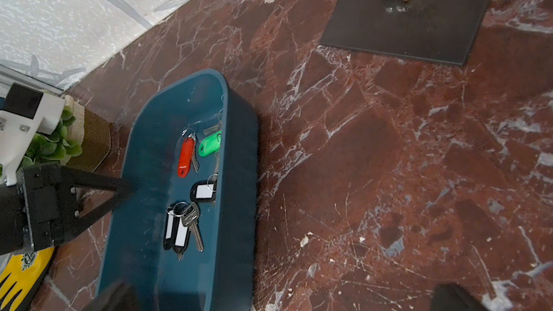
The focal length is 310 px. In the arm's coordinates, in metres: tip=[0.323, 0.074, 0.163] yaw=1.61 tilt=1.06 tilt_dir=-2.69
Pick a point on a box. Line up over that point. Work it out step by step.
Box: pixel (156, 298)
Spot straight below the gripper: (421, 289)
Gap right in the image: about -0.285 m
Gap up in the image: about -0.013 m
Image right, in the arm's axes = (cos(yaw), sin(yaw)) = (cos(1.61), sin(1.61)) = (-0.039, 0.999)
Image up, in the arm's axes = (-sin(yaw), cos(yaw)) = (-0.999, -0.039)
Move = gap right * image right + gap up * image up = -0.285 * (-0.039, 0.999) + (-0.013) * (-0.999, -0.039) = (0.024, -0.284) m
Target = tip + move = (0.323, 0.074) + (0.024, -0.284) = (0.347, -0.210) m
Length of the move = sqrt(0.024^2 + (-0.284)^2) = 0.285 m
Lined up before moving (within 0.02 m)? 0.285 >= 0.02, so no
